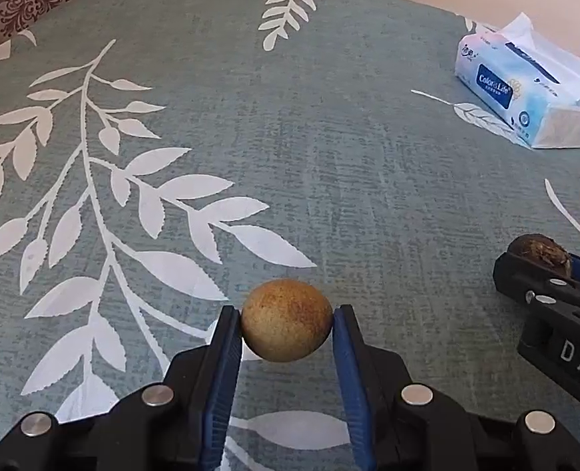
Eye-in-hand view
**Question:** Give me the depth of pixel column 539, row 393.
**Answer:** Around 15.1 cm.

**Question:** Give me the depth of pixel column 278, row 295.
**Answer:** Around 11.8 cm.

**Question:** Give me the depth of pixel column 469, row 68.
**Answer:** Around 33.1 cm.

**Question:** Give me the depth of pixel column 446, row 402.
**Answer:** Around 7.8 cm.

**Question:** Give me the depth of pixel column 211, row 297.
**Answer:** Around 16.8 cm.

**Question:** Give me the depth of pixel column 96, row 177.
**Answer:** Around 20.1 cm.

